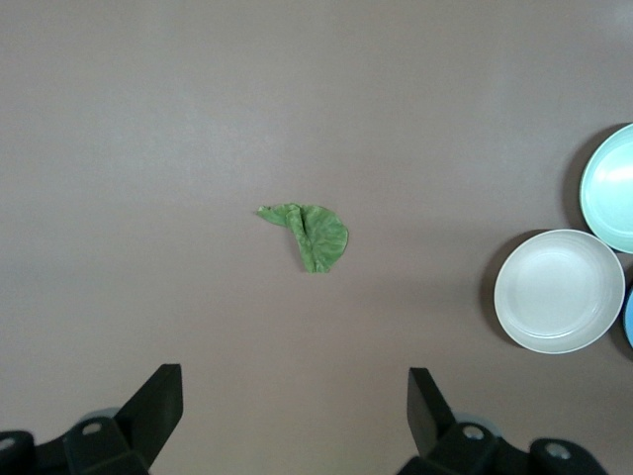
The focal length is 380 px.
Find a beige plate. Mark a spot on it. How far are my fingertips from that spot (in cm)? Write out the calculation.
Where the fingertips would meet: pixel (295, 386), depth ~ 16.4 cm
Beige plate: pixel (559, 290), depth ~ 60.0 cm
Forward = object depth - fingertip depth = 60.0 - 16.4 = 43.6 cm
Right of the fingertips ~ 38.9 cm
Down from the fingertips ~ 1.5 cm
Total distance = sqrt(forward**2 + right**2 + down**2) = sqrt(43.6**2 + 38.9**2 + 1.5**2) = 58.5 cm
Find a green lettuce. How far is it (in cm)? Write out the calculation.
Pixel: (315, 237)
Edge pixels: (287, 204), (336, 259)
Span in the image = sqrt((336 - 287)**2 + (259 - 204)**2) = 74 px
True span ~ 11.7 cm
Distance from the camera = focal length * true span / span in the image = 380 * 11.7 / 74 = 60.1 cm
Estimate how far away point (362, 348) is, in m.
0.64
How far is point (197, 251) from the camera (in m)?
0.62
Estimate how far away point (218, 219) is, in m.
0.61
